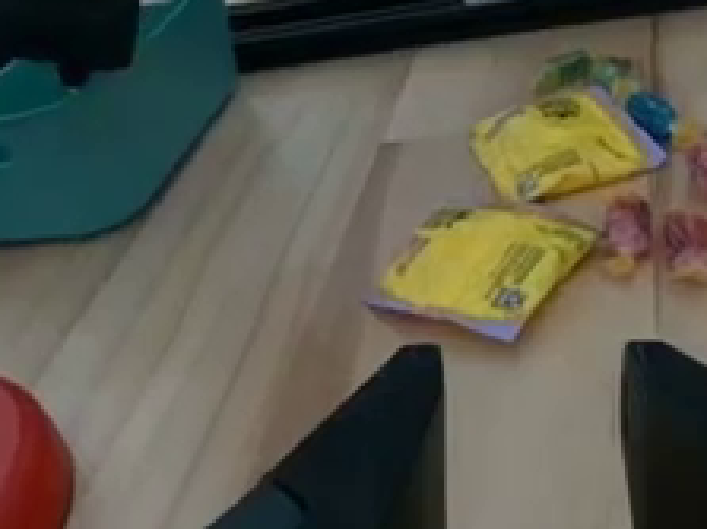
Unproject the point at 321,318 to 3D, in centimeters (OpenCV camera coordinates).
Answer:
(-1.2, 2.2, 42.7)

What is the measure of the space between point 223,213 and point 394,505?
456 mm

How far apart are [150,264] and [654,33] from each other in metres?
0.300

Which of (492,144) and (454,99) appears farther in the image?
(454,99)

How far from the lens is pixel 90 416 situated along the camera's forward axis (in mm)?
415

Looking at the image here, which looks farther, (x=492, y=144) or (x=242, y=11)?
(x=242, y=11)

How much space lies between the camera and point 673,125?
46.2 cm

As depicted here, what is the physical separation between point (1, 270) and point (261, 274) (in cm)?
15.0

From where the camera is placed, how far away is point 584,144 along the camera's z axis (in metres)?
0.462

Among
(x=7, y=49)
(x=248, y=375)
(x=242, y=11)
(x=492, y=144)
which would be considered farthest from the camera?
(x=242, y=11)

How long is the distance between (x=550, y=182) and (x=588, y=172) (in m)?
0.017

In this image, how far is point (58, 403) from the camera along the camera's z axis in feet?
1.399

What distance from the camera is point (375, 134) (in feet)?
1.790

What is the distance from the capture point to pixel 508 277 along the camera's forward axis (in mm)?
393

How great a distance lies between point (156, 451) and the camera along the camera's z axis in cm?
38.5

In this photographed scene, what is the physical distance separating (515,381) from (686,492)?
28.2 cm

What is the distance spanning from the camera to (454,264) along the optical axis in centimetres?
41.0

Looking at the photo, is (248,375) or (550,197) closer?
(248,375)

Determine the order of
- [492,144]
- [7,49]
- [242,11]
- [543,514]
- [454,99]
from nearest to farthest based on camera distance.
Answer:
1. [543,514]
2. [7,49]
3. [492,144]
4. [454,99]
5. [242,11]

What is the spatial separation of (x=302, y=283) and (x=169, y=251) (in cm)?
8.7

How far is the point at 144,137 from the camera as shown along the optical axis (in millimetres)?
529

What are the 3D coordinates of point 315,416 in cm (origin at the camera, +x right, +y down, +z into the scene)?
(-1.3, 5.5, 37.8)

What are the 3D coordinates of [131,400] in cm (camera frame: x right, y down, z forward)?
(-8.7, 5.3, 41.5)
